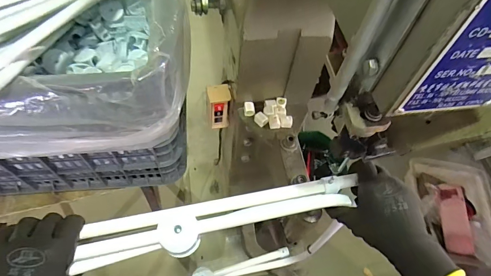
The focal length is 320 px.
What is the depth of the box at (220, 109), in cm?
73.2
